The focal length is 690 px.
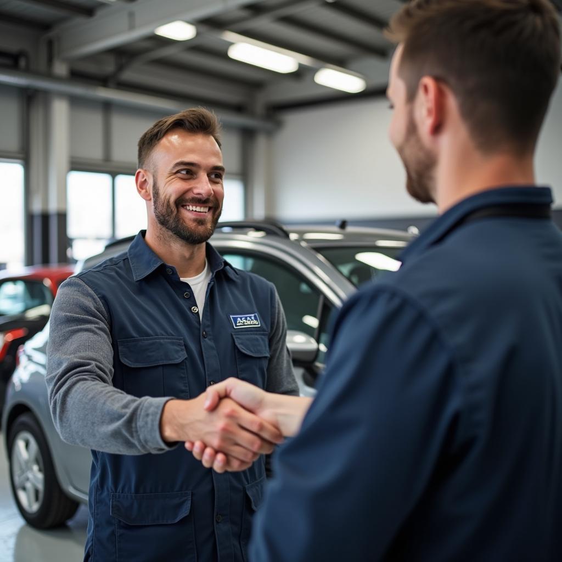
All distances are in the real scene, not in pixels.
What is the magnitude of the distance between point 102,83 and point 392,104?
40.8 feet

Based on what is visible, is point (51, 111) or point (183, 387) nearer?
point (183, 387)

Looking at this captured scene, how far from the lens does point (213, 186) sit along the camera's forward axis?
83.7 inches

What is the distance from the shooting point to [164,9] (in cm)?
942

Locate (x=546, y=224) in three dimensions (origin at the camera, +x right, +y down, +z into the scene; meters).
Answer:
(0.36, -0.08, 0.93)

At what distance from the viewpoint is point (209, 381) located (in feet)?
6.14

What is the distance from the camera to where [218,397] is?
1.44 metres

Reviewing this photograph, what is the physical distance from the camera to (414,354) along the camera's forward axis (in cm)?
78

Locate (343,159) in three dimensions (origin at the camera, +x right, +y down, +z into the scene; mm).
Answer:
(1308, -2531, 14352)

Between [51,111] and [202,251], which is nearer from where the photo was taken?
[202,251]

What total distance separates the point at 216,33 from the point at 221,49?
269 centimetres

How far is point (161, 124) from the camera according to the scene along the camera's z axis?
6.85 ft

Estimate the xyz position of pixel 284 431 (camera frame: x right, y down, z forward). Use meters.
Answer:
(0.01, 0.32, 1.46)

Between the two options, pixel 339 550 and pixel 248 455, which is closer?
pixel 339 550

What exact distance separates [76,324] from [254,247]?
165cm

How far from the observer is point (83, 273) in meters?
1.88

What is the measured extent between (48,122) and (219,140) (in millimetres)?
10202

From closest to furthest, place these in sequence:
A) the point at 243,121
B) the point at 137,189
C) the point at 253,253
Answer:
the point at 137,189 → the point at 253,253 → the point at 243,121

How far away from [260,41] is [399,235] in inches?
342

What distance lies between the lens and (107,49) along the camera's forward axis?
38.2 feet

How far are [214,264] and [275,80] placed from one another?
13.7 meters

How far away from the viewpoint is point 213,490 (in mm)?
1812

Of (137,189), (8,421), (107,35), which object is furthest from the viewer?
(107,35)
